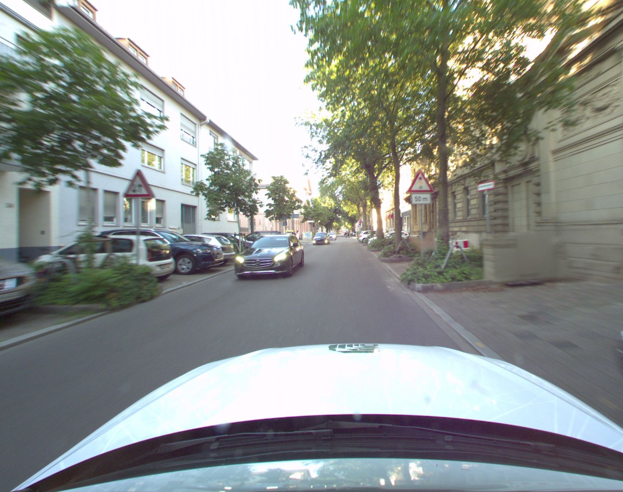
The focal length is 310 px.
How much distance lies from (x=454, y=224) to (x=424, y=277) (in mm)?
16317

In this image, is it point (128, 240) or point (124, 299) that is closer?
point (124, 299)

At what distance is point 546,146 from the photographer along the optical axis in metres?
10.8

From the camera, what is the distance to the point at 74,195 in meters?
14.5

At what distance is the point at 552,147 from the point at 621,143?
9.68 feet

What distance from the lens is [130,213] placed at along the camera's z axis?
60.7 ft

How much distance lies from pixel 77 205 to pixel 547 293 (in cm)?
1750

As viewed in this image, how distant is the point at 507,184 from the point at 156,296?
1594cm

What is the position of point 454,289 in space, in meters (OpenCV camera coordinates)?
(3.47, 1.03, 7.15)

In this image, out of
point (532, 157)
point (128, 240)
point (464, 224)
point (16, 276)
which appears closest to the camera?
point (16, 276)

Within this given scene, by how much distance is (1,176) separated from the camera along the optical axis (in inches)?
464

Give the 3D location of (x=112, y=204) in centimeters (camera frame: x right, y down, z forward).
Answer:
(-984, -215, 1691)

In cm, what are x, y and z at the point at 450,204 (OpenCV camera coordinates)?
(1091, -322, 2266)

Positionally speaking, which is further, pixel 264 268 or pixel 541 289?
pixel 264 268

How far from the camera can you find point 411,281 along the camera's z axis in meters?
7.88

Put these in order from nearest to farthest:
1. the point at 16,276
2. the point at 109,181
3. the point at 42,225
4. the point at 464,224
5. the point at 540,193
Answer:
the point at 16,276, the point at 540,193, the point at 42,225, the point at 109,181, the point at 464,224

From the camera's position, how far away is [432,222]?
93.4 feet

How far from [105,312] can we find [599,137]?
46.2 ft

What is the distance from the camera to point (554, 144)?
10.6 metres

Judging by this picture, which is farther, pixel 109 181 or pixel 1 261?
pixel 109 181

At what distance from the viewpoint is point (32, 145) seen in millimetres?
7136

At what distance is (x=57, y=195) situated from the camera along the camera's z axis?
1379 centimetres

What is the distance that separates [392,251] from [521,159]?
7.47 metres
